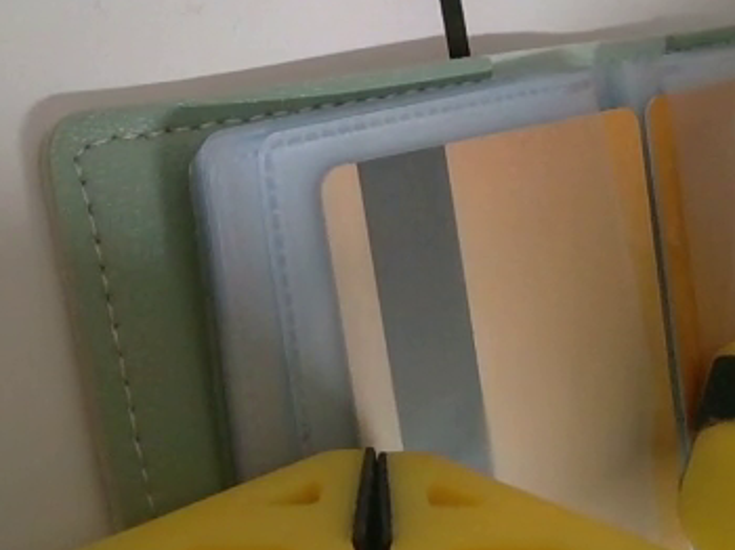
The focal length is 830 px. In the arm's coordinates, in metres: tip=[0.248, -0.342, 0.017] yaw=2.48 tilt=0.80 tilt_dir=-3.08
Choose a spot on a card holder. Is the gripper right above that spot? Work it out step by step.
Card holder: at (93, 309)
Where the gripper would land: (324, 469)
Error right in the picture ≈ -0.029 m
Error up in the picture ≈ 0.022 m
Picture right, in the arm's axes = (cos(yaw), sin(yaw)) = (cos(2.48), sin(2.48)) = (-0.789, 0.614)
Picture up, in the arm's axes = (-sin(yaw), cos(yaw)) = (-0.614, -0.789)
Move = error right * picture right + error up * picture up = -0.029 * (-0.789, 0.614) + 0.022 * (-0.614, -0.789) = (0.009, -0.035) m
Goal = tip + move = (0.248, -0.342) + (0.009, -0.035) = (0.257, -0.377) m
Length of the move = sqrt(0.009^2 + (-0.035)^2) = 0.036 m
Lined up (within 0.02 m)? 0.036 >= 0.02, so no
